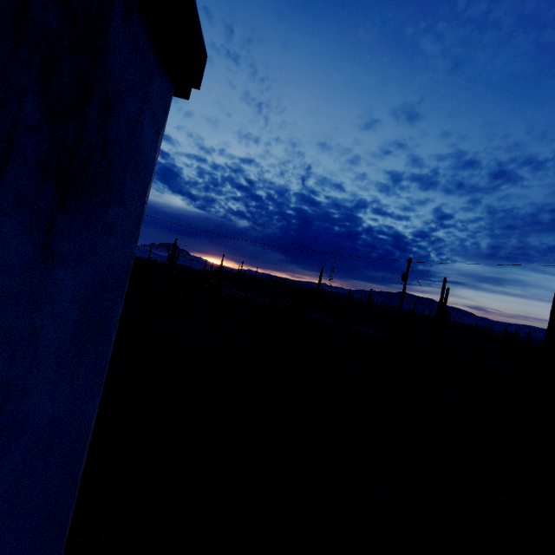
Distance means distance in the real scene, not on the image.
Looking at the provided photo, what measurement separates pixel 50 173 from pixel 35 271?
0.85 feet

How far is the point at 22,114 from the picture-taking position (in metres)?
0.61

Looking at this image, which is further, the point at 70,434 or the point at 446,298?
the point at 446,298

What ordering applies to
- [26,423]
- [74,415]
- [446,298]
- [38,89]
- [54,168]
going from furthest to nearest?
[446,298] > [74,415] > [26,423] > [54,168] > [38,89]

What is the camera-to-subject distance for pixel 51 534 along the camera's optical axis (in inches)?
43.4

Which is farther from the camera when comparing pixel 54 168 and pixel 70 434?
pixel 70 434

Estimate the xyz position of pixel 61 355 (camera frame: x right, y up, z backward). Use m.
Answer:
(-0.72, -0.26, -0.92)

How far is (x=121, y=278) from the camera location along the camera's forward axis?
121 cm

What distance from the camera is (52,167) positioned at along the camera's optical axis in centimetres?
72

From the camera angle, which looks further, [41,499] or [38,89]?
[41,499]

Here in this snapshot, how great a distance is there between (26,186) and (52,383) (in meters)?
0.63

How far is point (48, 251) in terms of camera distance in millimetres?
763

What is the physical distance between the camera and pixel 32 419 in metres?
0.85

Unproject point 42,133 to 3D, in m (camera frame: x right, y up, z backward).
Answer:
(-0.56, 0.35, -0.67)

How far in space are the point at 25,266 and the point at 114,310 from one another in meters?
0.54

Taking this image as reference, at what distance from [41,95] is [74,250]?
414mm

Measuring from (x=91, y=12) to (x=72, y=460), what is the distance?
1.54 meters

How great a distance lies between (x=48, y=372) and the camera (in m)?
0.88

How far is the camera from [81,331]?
100 cm

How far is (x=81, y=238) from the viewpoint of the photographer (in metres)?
0.89

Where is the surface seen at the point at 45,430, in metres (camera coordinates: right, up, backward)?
(-0.77, -0.51, -0.92)

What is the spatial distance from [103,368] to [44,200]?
2.64 ft

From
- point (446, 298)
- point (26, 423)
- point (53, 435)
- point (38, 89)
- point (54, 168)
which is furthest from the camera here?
point (446, 298)
